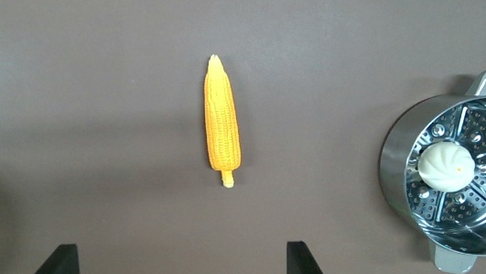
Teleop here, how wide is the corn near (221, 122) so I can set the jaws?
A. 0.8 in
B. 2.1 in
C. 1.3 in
B
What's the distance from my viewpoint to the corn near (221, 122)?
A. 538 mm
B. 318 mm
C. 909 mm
A
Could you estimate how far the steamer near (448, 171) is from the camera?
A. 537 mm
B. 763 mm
A
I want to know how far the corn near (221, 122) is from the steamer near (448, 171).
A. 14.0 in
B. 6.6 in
A
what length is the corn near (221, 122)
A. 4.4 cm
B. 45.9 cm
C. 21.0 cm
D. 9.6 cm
C
